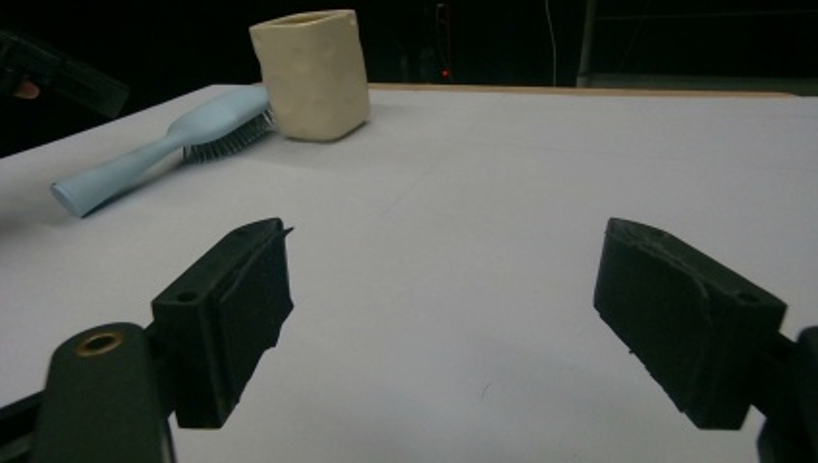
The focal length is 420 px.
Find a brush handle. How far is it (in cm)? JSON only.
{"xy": [80, 191], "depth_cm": 32.3}
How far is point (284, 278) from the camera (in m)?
0.10
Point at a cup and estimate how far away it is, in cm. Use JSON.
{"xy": [305, 43], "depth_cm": 35.6}
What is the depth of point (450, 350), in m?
0.18
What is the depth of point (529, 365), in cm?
17.0
